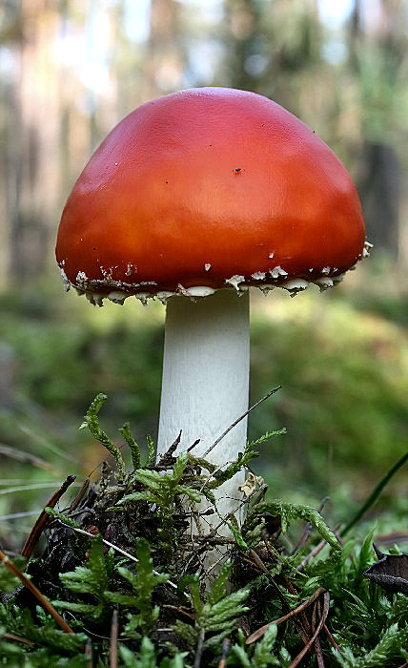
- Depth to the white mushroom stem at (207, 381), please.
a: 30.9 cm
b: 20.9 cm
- b
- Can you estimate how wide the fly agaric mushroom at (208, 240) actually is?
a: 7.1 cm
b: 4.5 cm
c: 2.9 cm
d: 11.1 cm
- a
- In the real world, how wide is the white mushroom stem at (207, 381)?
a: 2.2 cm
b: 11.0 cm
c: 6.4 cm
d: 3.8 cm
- a
